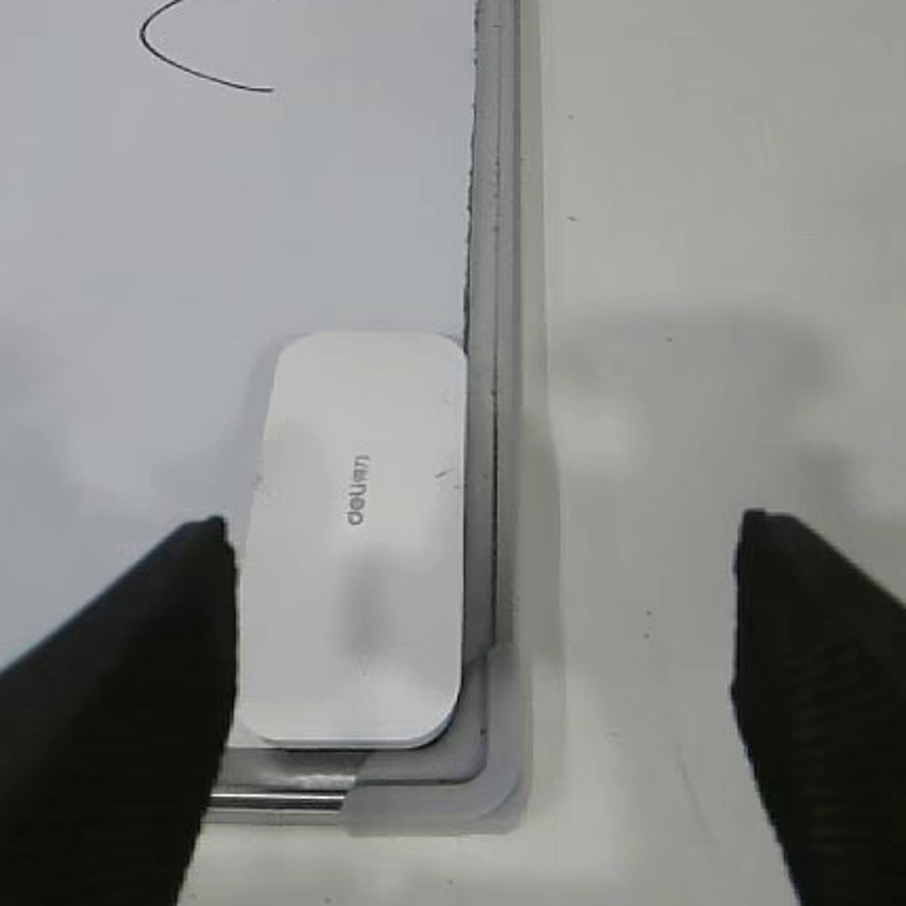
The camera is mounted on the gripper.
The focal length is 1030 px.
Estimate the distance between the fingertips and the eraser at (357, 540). 7.0 in
